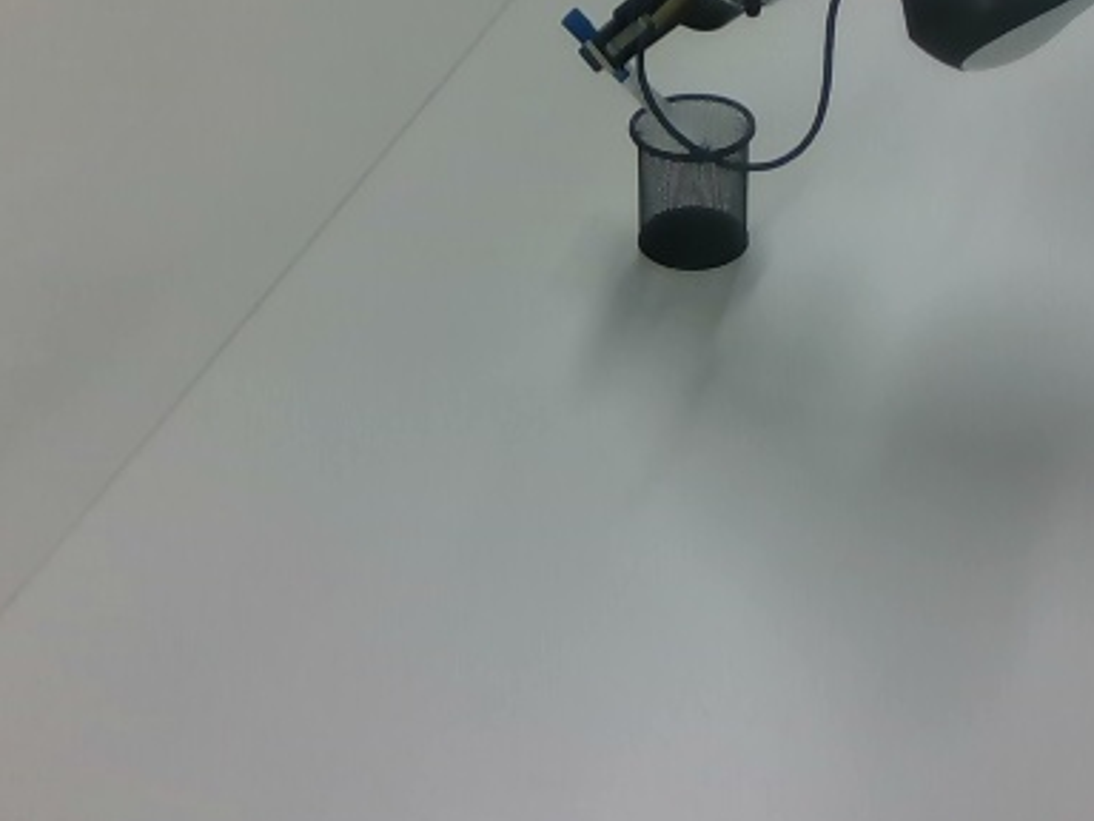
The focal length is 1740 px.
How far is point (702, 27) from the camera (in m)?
1.110
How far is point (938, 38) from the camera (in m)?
1.011
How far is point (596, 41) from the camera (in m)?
1.127
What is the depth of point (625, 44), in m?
1.126
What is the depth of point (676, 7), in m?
1.098
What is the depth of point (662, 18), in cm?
111.3
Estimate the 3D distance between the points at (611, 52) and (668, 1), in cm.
5.3
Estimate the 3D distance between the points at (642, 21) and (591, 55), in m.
0.090
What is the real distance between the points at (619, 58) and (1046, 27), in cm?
27.2
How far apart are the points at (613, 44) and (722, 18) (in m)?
0.073
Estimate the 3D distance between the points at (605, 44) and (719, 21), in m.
0.076
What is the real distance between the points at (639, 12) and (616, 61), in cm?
3.4
